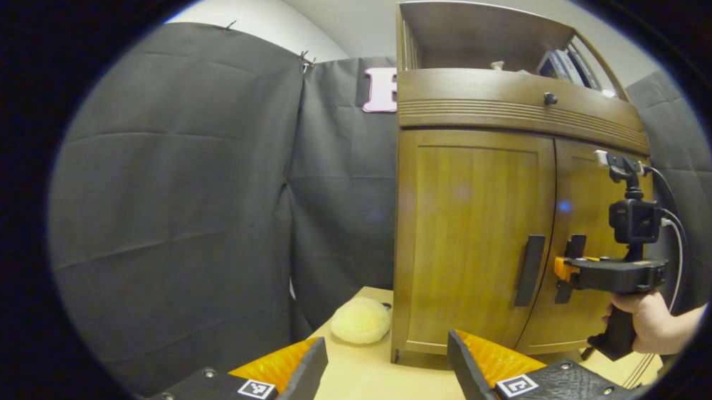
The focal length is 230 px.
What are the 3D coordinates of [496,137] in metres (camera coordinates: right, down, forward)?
(0.236, -0.132, 0.327)

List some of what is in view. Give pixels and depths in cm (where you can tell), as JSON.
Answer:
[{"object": "shoe cabinet", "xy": [476, 250], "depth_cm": 35.1}, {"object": "desk", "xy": [384, 399]}]

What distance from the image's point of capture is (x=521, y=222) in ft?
1.031

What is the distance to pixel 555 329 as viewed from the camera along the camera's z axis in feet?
0.870

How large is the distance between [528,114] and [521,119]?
2.2cm

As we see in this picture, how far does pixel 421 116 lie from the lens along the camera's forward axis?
0.385 metres

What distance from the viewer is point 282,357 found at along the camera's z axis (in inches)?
3.99

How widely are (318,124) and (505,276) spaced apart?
3.371 ft

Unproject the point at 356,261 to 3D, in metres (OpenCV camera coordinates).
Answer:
(0.000, 0.321, 1.020)

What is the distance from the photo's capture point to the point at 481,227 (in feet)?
1.140

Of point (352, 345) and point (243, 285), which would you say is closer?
point (352, 345)

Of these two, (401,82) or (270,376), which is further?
(401,82)

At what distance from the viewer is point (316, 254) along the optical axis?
1026 millimetres

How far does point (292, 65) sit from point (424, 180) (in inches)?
45.52

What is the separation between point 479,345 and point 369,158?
3.156ft

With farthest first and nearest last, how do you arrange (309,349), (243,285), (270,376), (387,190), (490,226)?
(387,190), (243,285), (490,226), (309,349), (270,376)

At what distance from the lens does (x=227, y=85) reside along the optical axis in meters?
0.686

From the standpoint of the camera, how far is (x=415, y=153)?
15.31 inches
